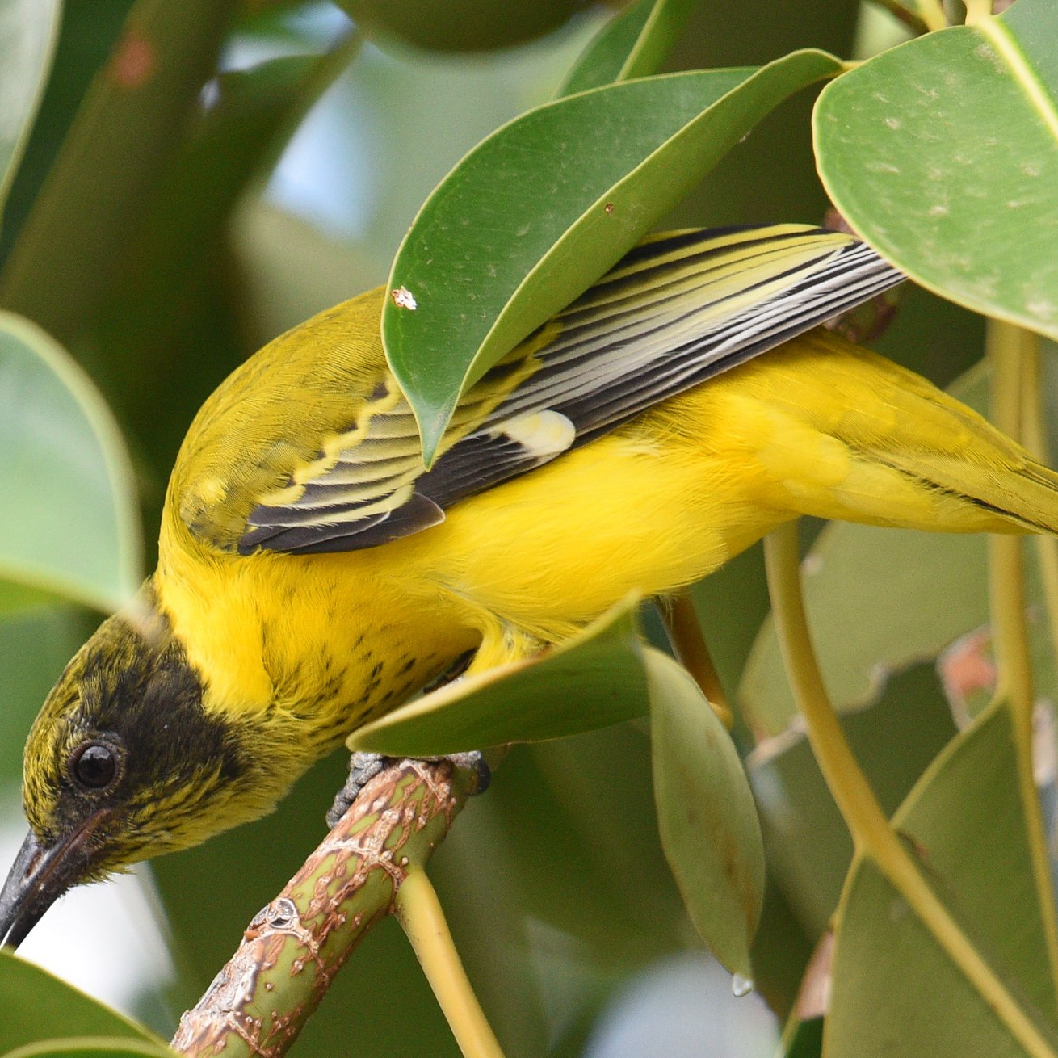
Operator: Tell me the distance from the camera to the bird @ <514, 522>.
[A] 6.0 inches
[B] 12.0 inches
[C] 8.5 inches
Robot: B
